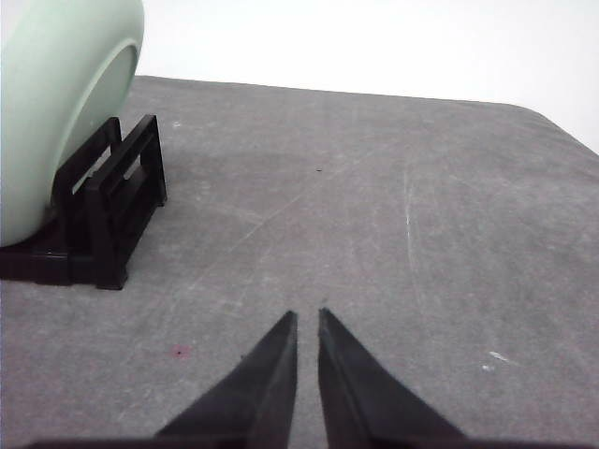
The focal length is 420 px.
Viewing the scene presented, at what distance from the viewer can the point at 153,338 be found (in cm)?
25.2

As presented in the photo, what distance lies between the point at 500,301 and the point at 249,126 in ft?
1.20

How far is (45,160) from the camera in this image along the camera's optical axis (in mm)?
221

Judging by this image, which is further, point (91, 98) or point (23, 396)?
point (91, 98)

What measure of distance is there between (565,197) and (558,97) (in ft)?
1.14

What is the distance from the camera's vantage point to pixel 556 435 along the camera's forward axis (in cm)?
22.2

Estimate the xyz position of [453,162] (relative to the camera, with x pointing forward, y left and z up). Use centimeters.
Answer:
(50.2, -17.3, 7.2)

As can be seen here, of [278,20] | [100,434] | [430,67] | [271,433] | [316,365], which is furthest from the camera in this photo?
[430,67]

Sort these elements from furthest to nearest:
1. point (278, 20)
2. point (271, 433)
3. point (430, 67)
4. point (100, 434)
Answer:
point (430, 67), point (278, 20), point (100, 434), point (271, 433)

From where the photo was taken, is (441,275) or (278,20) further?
(278,20)

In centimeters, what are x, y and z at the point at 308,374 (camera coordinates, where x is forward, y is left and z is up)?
(24.0, 0.0, -8.6)

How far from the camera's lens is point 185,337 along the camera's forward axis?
25.4 cm

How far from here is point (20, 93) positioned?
0.19 meters

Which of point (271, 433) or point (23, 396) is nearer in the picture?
point (271, 433)

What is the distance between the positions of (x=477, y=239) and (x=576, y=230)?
106 millimetres

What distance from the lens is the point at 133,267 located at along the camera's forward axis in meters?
0.30

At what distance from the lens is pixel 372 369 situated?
0.09 m

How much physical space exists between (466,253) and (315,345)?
0.17m

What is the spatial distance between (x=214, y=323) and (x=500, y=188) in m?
0.34

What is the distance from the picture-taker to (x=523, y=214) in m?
0.41

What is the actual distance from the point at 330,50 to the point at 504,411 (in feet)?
1.90

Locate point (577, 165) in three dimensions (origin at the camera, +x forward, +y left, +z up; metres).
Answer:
(0.526, -0.333, 0.072)

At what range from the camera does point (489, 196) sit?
0.44 m
